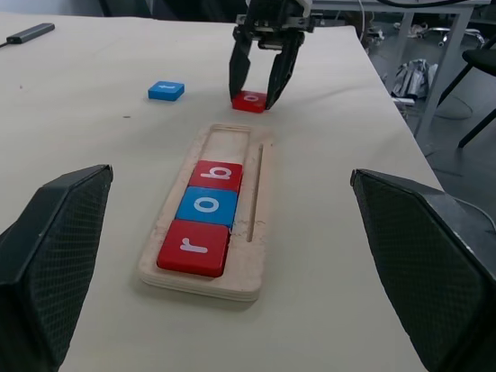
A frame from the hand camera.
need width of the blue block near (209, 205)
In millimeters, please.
Approx. 35 millimeters
